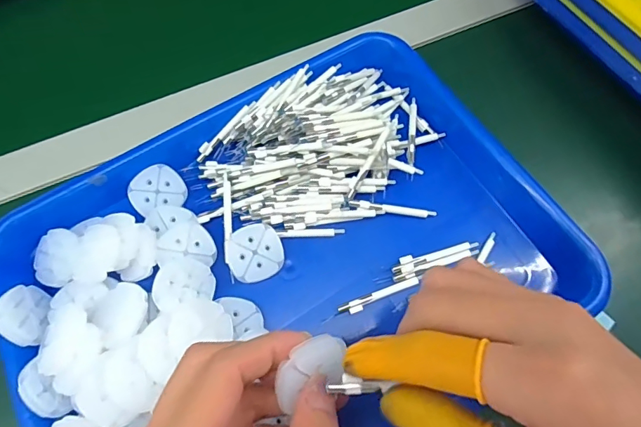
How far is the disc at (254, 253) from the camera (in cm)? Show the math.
Opposite edges: (225, 254), (284, 254)
True size: about 3.8 cm
Size in the image = 284 - 225 = 59 px
Focal length: about 440 px
Depth = focal length * true size / size in the image = 440 * 3.8 / 59 = 28.3 cm
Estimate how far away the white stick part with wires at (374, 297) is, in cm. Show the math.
Opposite edges: (338, 313), (420, 280)
True size: about 5.5 cm
Size in the image = sqrt((420 - 338)^2 + (313 - 280)^2) = 88 px
Depth = focal length * true size / size in the image = 440 * 5.5 / 88 = 27.5 cm
